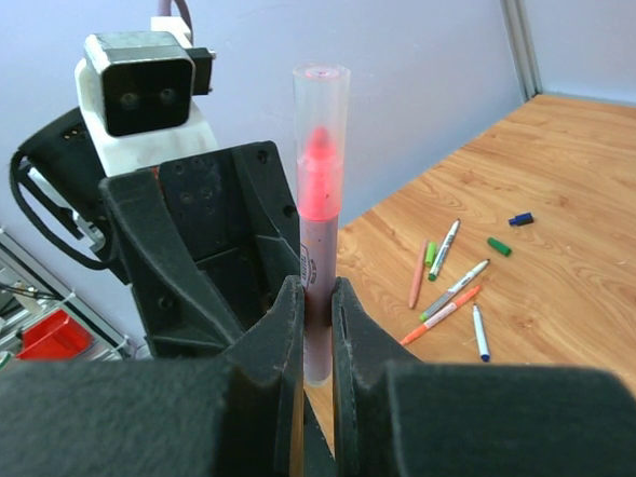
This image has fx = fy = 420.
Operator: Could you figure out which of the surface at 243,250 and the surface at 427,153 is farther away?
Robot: the surface at 427,153
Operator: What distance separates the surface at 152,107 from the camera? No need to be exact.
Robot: 195 millimeters
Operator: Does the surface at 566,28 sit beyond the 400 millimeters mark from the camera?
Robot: yes
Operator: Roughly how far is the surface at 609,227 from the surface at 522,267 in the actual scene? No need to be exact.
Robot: 121 millimeters
